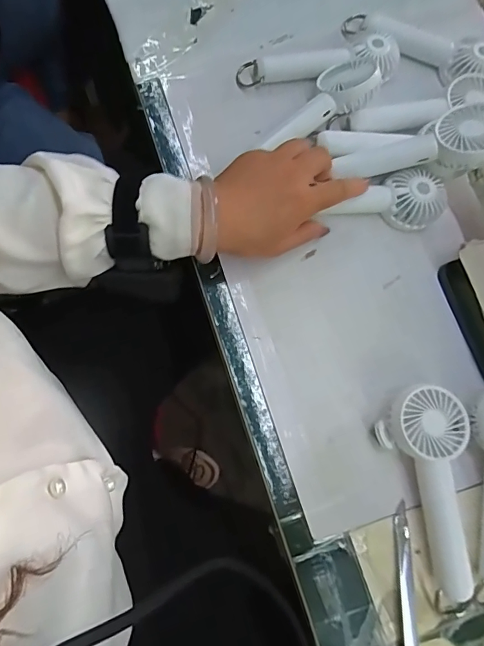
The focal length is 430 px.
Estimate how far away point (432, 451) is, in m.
0.321
